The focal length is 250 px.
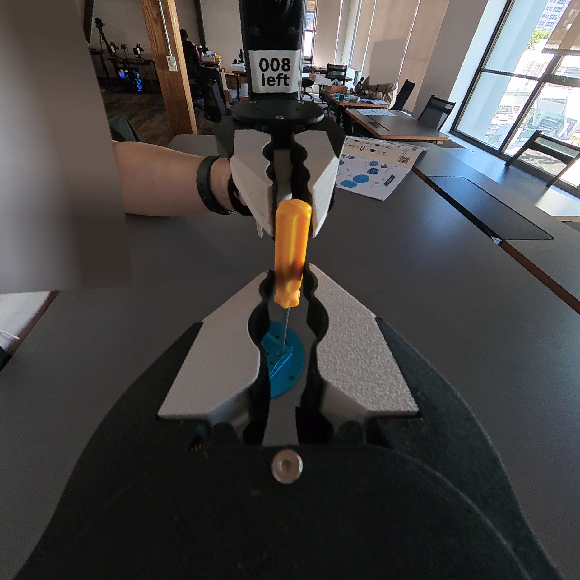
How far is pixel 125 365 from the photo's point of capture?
0.706ft

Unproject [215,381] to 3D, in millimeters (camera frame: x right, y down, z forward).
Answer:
(-21, 26, 72)

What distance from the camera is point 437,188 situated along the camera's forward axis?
53.8 cm

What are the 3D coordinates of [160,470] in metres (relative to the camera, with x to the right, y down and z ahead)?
(-0.026, 0.036, 0.050)

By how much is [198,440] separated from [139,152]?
364 millimetres

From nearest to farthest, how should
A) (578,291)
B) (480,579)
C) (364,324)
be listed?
(480,579), (364,324), (578,291)

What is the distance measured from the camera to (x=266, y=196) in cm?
13.3

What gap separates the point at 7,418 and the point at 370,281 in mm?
346

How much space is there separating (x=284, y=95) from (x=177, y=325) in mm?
230

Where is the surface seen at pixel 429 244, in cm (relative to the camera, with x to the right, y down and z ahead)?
(21.2, -7.0, 37.8)

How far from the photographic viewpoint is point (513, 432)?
0.196m

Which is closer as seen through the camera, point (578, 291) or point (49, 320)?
point (49, 320)

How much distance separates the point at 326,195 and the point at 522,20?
556.6cm

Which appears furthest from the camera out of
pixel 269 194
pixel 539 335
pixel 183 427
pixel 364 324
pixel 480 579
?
pixel 539 335

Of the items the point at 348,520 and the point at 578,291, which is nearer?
the point at 348,520

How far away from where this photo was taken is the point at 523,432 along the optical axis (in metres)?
0.197

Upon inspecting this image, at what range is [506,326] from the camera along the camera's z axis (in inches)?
10.73

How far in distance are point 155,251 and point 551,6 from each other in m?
5.356

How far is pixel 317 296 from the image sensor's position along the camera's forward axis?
0.107m

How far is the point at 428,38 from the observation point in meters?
4.623

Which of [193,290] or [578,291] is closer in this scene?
[193,290]

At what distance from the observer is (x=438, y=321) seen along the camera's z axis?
27.3 centimetres

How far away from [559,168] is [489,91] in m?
3.203
